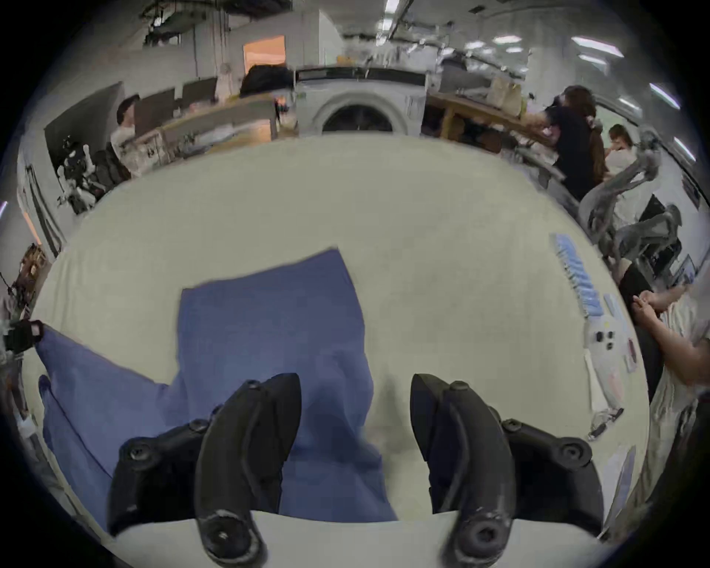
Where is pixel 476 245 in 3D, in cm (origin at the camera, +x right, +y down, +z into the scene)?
(11.5, -3.7, 17.6)

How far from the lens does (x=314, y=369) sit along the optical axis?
0.12 m

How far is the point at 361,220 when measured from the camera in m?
0.18

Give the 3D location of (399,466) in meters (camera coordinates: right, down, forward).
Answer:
(0.026, 0.107, 0.091)

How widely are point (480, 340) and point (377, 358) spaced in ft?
0.25

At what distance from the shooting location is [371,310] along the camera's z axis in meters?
0.14

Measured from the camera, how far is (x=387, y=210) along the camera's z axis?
0.19m

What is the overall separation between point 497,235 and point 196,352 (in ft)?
0.95

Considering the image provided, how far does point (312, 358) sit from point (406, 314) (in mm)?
68

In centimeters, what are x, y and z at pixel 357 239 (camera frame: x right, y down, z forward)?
(0.2, -3.8, 17.3)

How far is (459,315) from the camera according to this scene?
0.14 metres

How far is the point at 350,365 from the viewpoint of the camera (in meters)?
0.12

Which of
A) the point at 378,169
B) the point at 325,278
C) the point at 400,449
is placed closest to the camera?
the point at 400,449

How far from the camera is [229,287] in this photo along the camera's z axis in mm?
146

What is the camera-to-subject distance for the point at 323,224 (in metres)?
0.18

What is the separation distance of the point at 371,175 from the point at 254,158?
18.5 centimetres

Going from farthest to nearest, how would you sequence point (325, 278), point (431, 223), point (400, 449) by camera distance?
point (431, 223), point (325, 278), point (400, 449)

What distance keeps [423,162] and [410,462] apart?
328 mm

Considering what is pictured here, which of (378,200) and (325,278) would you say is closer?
(325,278)

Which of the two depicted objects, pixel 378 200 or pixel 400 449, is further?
pixel 378 200

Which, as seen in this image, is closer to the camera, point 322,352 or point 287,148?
point 322,352

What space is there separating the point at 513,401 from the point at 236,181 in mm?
365

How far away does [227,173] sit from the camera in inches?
9.35
